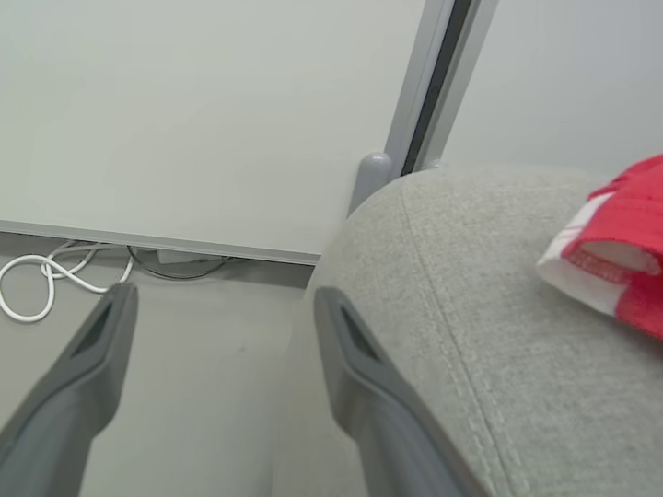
Camera distance of point (263,398)?
Answer: 0.540 m
Camera distance of point (448,480)?
Answer: 0.065 m
Camera distance of point (149,118)?
Answer: 0.544 m
Camera distance of point (41,89)?
Answer: 0.506 m
Camera distance of point (180,5)?
Answer: 0.484 m
Camera distance of point (165,219)?
Answer: 0.624 m
distance from camera to point (160,94)?
Answer: 0.530 m
